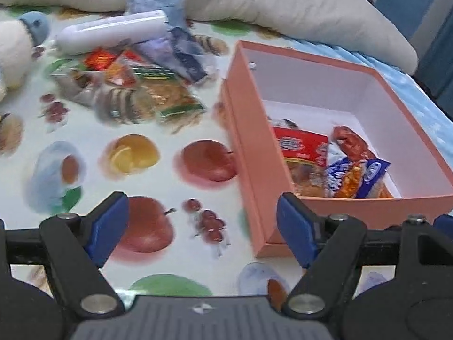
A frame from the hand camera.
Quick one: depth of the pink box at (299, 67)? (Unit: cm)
64.5cm
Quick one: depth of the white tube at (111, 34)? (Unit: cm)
64.2cm
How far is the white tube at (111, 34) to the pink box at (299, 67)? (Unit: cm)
36.2cm
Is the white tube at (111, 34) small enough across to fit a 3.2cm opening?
Nope
